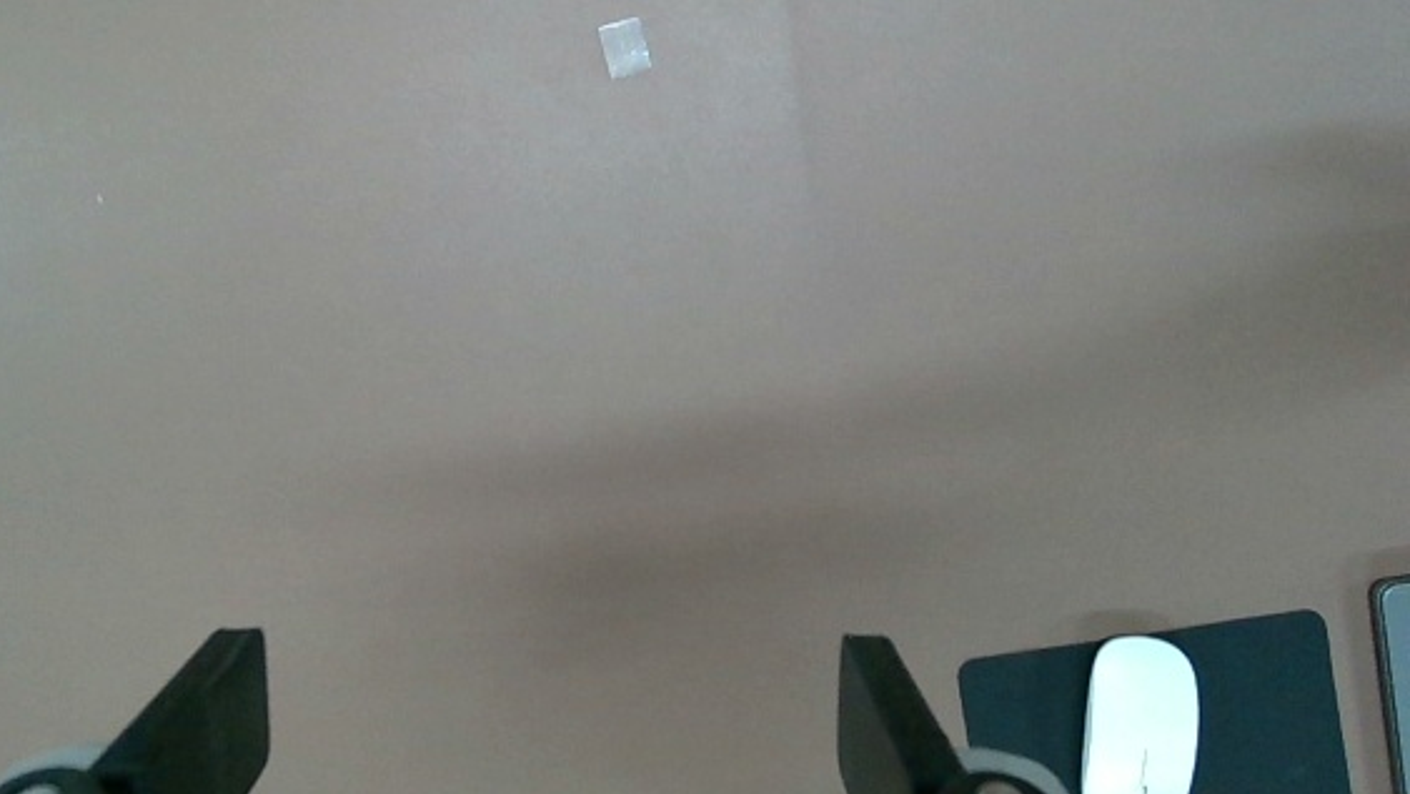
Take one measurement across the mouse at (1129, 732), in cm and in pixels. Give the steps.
Physical size ≈ 6.1 cm
Edge pixels: (1086, 730), (1198, 737)
Size in the image = sqrt((1198 - 1086)^2 + (737 - 730)^2) = 112 px
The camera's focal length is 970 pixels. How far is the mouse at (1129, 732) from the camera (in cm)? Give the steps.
Distance from the camera = focal length * physical size / size in the image = 970 * 6.1 / 112 = 52.8 cm
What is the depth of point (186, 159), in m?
0.57
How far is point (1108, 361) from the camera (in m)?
0.54
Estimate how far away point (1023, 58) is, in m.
0.53
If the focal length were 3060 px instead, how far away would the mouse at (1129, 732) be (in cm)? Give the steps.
Distance from the camera = focal length * physical size / size in the image = 3060 * 6.1 / 112 = 166.7 cm
